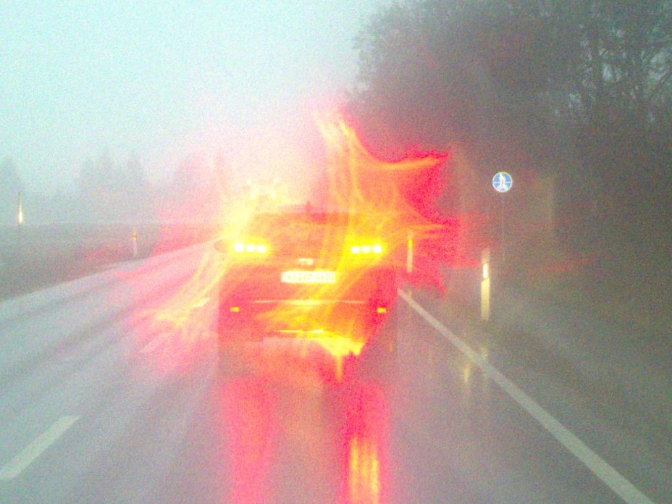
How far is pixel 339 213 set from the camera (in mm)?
23036

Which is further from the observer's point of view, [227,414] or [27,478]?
[227,414]

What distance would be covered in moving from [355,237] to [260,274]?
95 centimetres

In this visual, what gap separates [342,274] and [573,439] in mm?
6237

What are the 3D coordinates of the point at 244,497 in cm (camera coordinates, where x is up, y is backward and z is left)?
(-226, -2305, 85)

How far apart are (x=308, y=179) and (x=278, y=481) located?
280cm

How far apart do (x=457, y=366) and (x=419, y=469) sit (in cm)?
104

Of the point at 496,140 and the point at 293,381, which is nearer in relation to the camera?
the point at 293,381

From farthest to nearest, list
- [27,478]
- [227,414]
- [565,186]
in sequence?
[565,186], [227,414], [27,478]

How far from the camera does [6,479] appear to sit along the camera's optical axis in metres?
14.0

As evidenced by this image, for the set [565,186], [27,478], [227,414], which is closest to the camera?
[27,478]

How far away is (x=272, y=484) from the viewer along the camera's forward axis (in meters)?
22.9

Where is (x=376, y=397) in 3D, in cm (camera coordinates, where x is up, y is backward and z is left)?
(-133, -2291, -37)

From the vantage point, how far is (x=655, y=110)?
41974mm

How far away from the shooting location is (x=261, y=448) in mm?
23147

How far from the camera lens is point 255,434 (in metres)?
23.0

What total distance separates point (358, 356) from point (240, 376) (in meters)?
1.11

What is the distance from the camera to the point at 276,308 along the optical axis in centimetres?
2301

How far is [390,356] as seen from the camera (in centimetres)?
2308

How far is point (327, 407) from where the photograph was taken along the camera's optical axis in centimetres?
2330

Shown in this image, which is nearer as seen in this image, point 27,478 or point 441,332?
point 27,478

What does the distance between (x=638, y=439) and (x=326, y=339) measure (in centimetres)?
606

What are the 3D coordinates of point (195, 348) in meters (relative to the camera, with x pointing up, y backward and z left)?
(-0.89, -22.92, 1.30)
